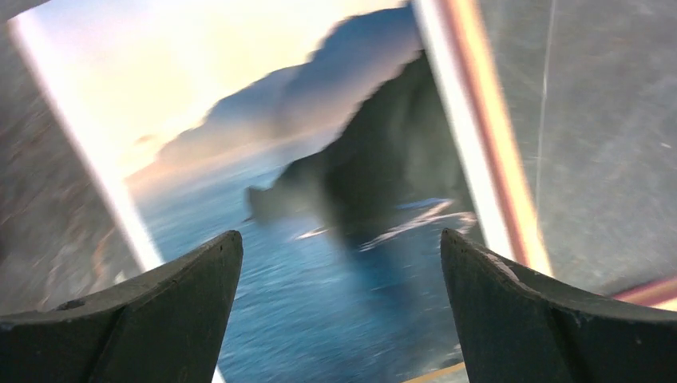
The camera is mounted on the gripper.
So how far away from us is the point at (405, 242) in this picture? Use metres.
0.291m
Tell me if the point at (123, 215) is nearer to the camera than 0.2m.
no
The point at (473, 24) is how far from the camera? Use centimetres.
25.9cm
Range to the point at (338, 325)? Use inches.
12.1in
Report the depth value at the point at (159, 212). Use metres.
0.283m
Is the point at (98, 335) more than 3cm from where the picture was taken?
yes
